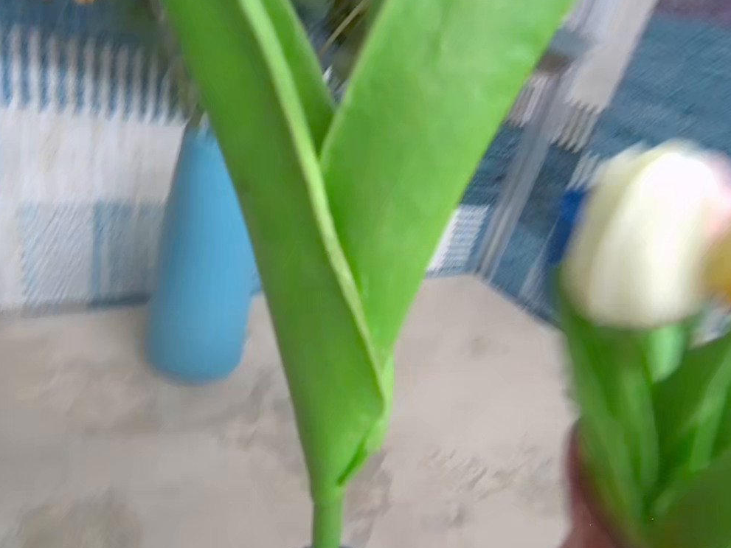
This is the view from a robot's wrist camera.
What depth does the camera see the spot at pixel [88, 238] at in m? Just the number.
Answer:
0.515
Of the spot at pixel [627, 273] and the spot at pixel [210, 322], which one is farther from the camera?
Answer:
spot at pixel [210, 322]
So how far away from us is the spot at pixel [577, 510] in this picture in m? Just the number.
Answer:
0.175
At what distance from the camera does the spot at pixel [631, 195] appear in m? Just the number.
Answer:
0.128
